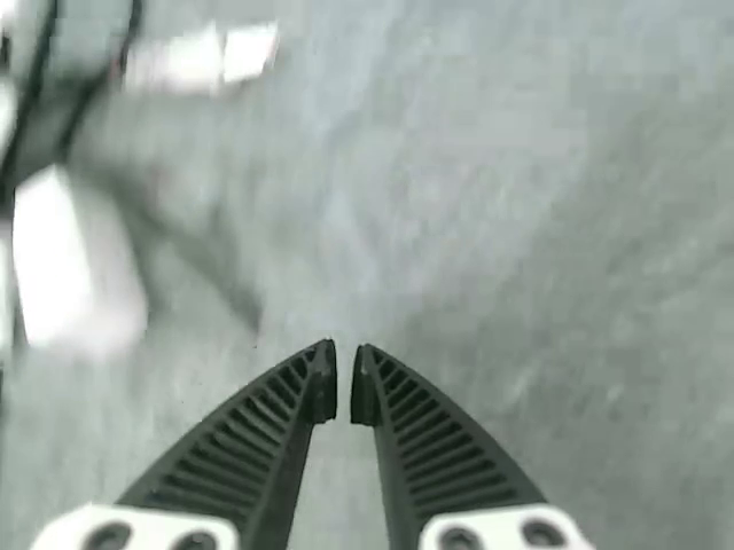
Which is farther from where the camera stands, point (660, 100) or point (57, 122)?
point (57, 122)

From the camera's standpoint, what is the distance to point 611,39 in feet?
0.554

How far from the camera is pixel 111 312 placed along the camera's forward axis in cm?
18.1

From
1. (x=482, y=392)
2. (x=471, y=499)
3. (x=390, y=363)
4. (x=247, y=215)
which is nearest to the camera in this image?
(x=471, y=499)

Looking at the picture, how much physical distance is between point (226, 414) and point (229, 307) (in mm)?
76

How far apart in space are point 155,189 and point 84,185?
30 millimetres

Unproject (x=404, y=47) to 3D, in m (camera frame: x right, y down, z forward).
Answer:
(0.015, -0.079, 0.184)

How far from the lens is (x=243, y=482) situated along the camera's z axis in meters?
0.084

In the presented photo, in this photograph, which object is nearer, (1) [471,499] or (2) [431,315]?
(1) [471,499]

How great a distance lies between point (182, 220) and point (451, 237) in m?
0.094

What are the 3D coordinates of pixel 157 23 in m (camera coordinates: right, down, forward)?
(-0.082, -0.099, 0.211)

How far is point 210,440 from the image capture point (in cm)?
9.5

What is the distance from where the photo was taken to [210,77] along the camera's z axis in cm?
19.9

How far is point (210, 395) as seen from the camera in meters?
0.166

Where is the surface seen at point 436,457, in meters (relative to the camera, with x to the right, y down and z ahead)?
(0.013, 0.034, 0.094)

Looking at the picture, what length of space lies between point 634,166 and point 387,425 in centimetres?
11.3

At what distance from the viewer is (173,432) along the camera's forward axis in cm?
16.5

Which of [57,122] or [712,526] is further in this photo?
[57,122]

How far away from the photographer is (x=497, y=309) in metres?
0.154

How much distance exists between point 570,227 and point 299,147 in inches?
3.67

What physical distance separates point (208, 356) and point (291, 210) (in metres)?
0.056

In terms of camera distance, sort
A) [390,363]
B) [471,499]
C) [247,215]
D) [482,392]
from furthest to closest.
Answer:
[247,215]
[482,392]
[390,363]
[471,499]

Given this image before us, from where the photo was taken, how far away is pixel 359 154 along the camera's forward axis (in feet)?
0.580
